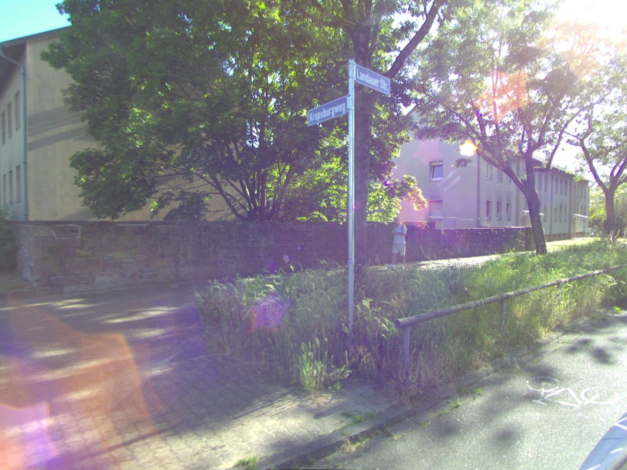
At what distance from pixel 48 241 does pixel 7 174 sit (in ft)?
43.3

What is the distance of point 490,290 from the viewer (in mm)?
5813

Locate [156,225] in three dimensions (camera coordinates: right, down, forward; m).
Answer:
(-3.53, -0.21, 8.76)

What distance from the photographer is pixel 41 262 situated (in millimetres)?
7408

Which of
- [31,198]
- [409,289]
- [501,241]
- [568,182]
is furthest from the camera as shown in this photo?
[568,182]

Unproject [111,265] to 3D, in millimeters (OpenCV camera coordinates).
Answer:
(-4246, 625, 8218)

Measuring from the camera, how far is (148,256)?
8.68 m

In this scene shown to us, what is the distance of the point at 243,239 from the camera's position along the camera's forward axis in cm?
1026

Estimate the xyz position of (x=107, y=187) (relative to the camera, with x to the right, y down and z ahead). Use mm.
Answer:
(-5387, -1194, 10165)

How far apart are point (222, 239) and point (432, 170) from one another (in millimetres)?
21884

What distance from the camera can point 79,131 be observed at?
14.7 metres

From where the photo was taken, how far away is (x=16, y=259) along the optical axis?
8.89 metres

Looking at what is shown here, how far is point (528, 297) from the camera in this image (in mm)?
7396

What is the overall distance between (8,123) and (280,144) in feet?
49.1

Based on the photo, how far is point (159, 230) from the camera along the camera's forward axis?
8.81m

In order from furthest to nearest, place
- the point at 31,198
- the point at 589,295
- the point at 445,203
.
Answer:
1. the point at 445,203
2. the point at 31,198
3. the point at 589,295

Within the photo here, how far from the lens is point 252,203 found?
14.5 meters

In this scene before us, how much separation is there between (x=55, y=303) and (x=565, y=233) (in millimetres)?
47238

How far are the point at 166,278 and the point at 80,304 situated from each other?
224 cm

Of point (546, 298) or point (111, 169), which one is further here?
point (111, 169)

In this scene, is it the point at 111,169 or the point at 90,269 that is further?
the point at 111,169

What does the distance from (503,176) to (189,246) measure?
2648cm

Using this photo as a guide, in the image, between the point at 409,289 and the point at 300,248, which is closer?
the point at 409,289
